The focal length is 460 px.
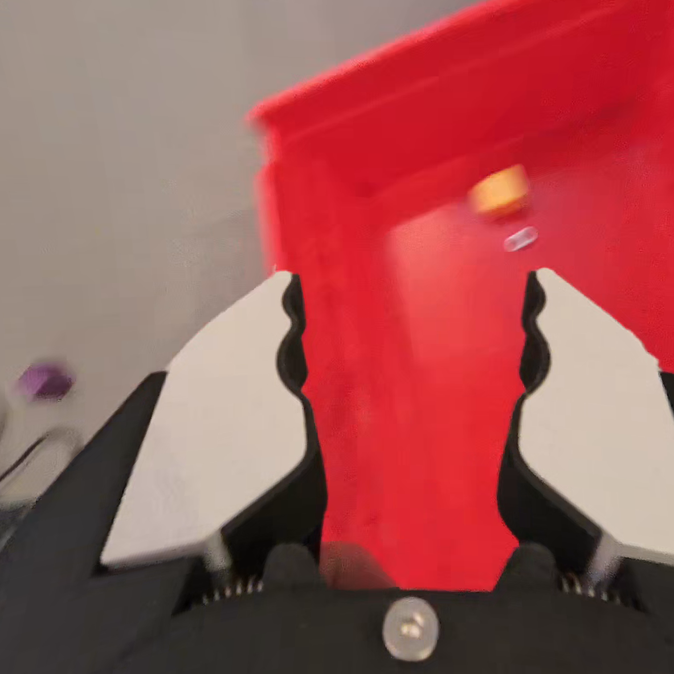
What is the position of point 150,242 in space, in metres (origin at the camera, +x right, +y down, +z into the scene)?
(-0.150, -0.082, 0.413)

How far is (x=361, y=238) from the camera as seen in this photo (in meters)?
0.30

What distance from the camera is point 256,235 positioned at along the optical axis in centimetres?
36.3

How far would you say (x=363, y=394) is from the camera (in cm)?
25.7

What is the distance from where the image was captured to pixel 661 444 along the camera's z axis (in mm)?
67

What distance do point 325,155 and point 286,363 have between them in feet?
0.67

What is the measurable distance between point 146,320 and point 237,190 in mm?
130

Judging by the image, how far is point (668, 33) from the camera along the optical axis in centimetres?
18.8

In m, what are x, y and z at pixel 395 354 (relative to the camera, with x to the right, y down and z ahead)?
(0.040, 0.009, 0.295)

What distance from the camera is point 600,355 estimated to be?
85 mm

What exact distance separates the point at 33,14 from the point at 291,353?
618 millimetres

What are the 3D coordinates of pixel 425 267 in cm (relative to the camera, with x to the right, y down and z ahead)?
(6.0, -4.7, 29.2)

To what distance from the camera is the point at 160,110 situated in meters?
0.42

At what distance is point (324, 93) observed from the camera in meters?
0.23

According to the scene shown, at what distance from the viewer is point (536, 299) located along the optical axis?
111 mm
